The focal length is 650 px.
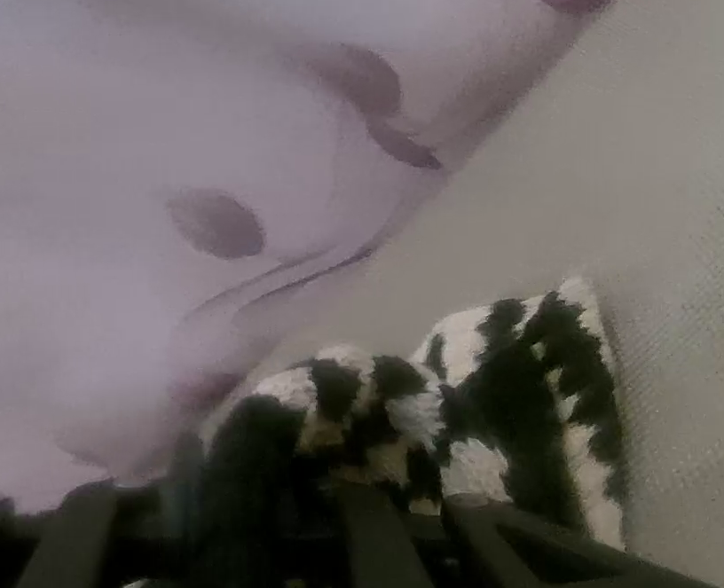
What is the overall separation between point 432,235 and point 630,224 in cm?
16.7

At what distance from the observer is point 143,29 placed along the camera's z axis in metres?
0.375

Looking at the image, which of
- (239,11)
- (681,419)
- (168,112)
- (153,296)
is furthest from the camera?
(153,296)

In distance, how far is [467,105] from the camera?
0.393 m

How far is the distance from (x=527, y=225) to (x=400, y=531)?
0.868 ft

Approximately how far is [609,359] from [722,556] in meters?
0.084

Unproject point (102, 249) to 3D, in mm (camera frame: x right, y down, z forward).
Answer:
(-192, -33, 462)

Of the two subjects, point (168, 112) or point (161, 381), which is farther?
point (161, 381)

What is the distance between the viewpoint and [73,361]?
50.9 centimetres

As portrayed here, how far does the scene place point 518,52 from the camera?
0.376 m

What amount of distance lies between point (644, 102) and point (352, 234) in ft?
0.770

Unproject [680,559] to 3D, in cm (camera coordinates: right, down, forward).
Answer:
(9.1, 7.1, 15.6)

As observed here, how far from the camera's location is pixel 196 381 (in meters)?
0.530

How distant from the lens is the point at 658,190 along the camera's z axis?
9.96 inches

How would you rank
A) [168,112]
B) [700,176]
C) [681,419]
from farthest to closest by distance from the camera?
[168,112] → [700,176] → [681,419]

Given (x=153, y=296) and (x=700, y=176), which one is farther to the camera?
(x=153, y=296)

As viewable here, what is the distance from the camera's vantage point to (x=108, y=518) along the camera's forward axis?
0.078 meters

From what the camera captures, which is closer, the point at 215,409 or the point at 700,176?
the point at 700,176

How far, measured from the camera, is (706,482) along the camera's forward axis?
0.543 ft

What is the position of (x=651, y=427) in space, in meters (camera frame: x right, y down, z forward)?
(0.095, 0.042, 0.195)

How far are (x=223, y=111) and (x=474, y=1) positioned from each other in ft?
0.579

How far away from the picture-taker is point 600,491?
18.2 cm

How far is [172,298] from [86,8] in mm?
227
